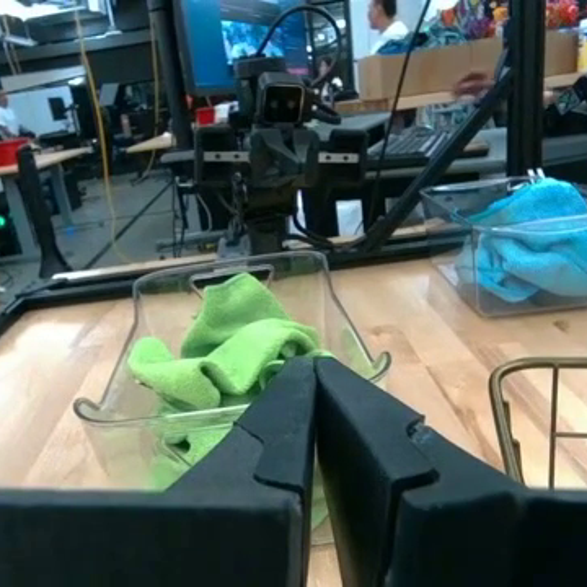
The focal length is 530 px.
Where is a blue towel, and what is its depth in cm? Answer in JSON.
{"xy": [537, 258], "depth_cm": 52.5}
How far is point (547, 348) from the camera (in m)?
0.480
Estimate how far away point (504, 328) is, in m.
0.528
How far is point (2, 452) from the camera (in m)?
0.448
